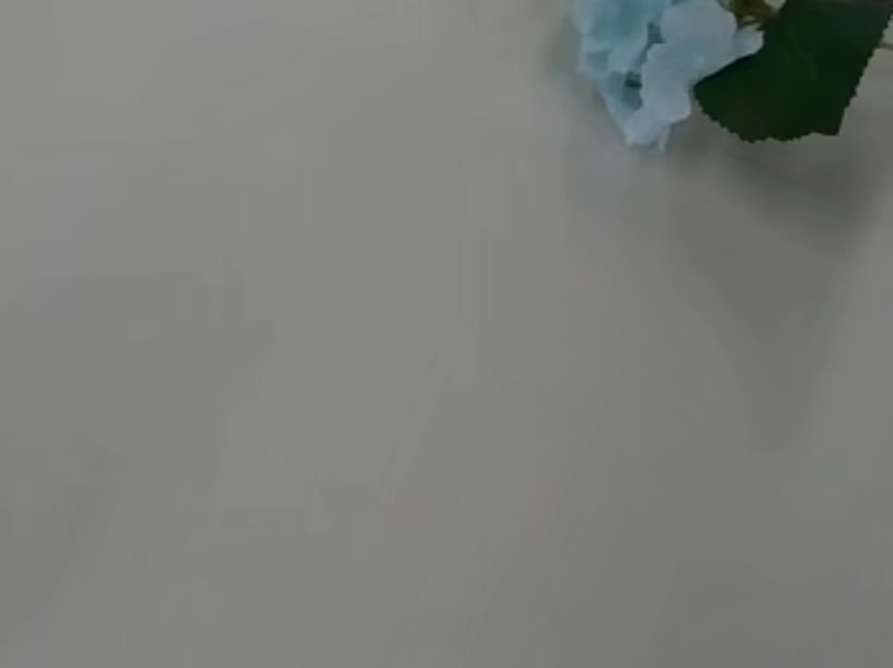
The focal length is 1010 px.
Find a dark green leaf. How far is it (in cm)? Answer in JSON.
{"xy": [817, 49], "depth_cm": 40.2}
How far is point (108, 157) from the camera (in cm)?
43.4
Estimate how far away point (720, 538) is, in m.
0.39
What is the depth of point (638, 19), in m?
0.44
